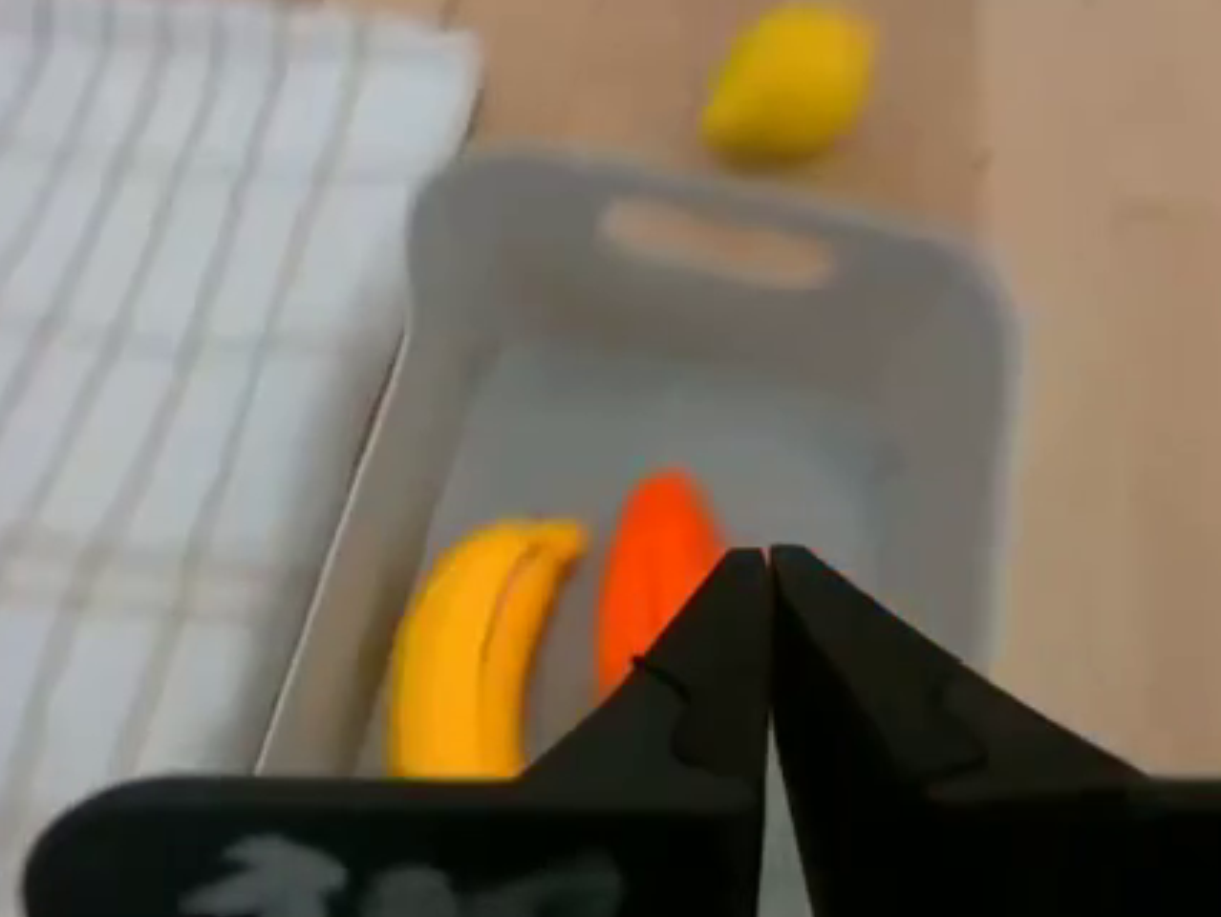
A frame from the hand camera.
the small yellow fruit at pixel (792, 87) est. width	4.5 cm
